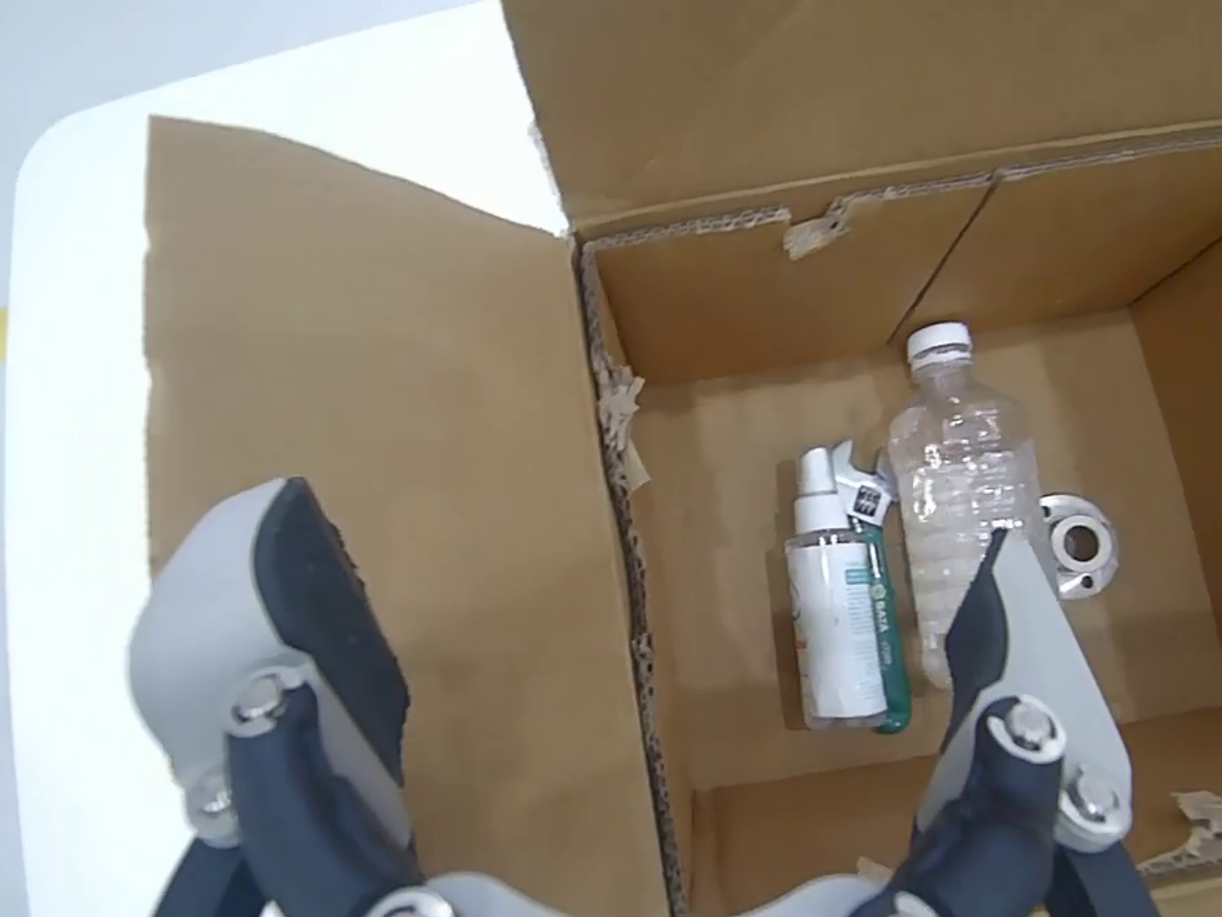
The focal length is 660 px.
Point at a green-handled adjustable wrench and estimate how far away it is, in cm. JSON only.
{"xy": [888, 652], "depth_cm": 31.8}
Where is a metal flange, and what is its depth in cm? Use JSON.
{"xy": [1079, 550], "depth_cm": 33.4}
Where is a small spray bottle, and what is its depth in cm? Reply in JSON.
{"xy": [830, 623], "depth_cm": 31.3}
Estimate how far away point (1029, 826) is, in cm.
6.8
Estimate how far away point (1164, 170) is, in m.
0.235
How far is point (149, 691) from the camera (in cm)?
7.9
